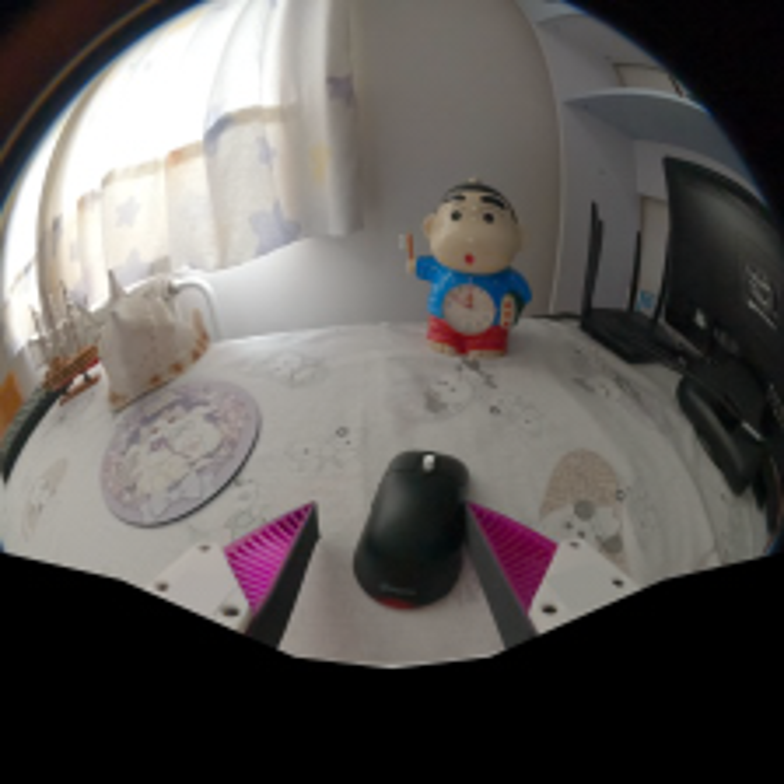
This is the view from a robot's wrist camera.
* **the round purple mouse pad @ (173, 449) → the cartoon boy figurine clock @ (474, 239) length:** 0.39 m
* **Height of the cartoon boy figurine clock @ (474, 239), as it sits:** 0.20 m
